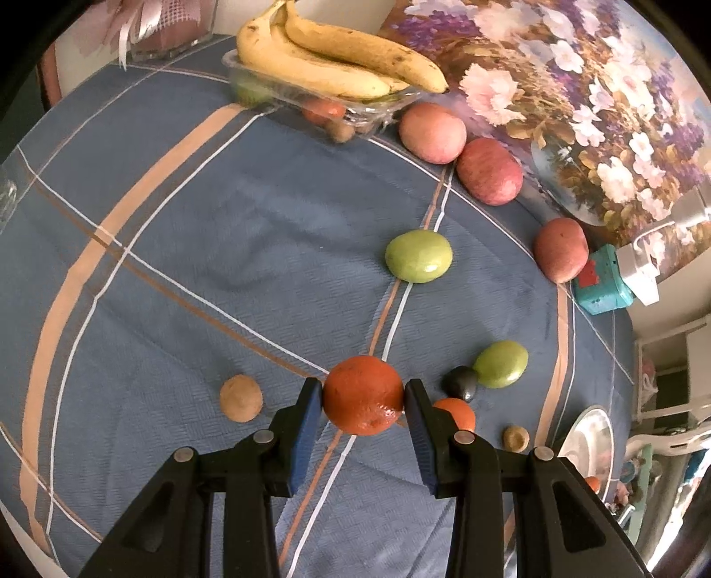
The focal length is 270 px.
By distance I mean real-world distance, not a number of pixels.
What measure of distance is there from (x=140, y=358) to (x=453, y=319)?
0.755 feet

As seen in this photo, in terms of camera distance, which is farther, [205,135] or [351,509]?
[205,135]

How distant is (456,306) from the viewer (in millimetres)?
218

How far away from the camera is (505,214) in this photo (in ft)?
0.938

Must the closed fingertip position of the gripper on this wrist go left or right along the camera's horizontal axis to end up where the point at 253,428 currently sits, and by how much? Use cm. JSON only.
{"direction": "left", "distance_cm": 6.3}

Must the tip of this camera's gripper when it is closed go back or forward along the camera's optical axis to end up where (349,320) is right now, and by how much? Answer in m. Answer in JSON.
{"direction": "forward", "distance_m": 0.054}

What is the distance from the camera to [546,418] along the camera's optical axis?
22.6 centimetres

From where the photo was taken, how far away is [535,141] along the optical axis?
0.235 m

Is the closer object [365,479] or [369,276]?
[365,479]

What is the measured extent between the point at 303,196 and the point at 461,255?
0.144 metres

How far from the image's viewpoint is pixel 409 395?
0.104 meters

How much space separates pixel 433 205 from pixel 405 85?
0.453ft

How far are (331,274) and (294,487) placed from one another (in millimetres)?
145

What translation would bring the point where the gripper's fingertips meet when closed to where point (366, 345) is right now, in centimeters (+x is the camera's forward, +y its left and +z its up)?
(5.3, -0.5, 1.2)

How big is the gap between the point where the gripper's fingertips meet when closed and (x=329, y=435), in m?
0.056

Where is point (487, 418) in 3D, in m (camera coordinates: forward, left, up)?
(0.203, -0.109, -0.091)

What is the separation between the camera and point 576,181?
0.805 ft

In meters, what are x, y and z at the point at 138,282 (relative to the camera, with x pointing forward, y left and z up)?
(0.140, 0.148, 0.019)

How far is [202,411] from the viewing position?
0.138 meters

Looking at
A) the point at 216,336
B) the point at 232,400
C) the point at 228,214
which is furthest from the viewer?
the point at 228,214

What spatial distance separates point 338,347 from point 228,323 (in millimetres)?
72

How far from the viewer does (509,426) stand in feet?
0.685

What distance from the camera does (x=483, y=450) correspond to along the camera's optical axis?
2.59 inches

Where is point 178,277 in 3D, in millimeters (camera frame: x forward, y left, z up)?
(151, 119, 22)

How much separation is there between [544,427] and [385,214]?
0.880ft

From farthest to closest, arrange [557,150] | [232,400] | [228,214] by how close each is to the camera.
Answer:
[557,150]
[228,214]
[232,400]

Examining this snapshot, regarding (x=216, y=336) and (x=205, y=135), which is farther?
(x=205, y=135)
